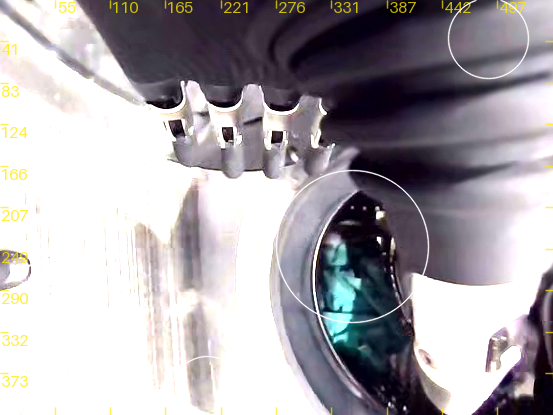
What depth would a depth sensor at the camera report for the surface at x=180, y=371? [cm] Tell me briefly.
The depth at the surface at x=180, y=371 is 55.0 cm.
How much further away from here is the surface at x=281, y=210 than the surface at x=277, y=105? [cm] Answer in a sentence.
Compared with the surface at x=277, y=105, the surface at x=281, y=210 is farther from the lens by 28.5 cm.
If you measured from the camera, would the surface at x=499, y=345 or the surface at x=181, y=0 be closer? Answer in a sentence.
Between the surface at x=181, y=0 and the surface at x=499, y=345, the nearer to the camera turns out to be the surface at x=181, y=0.
